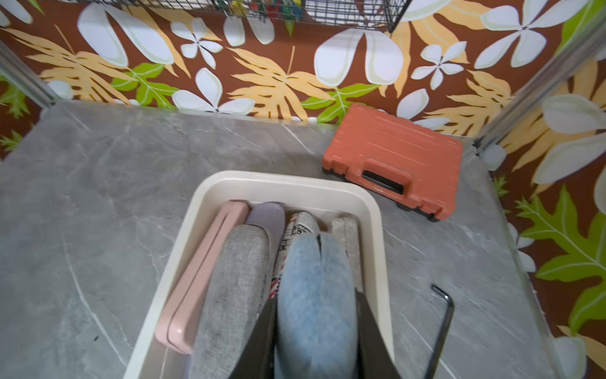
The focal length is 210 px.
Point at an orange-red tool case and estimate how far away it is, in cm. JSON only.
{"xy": [386, 154], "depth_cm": 44.8}
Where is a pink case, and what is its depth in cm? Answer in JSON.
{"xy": [177, 322], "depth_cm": 19.1}
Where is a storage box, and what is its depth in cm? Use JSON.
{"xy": [329, 199], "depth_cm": 28.4}
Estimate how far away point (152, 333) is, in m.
0.193
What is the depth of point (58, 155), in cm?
49.2
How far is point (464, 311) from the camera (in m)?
0.367
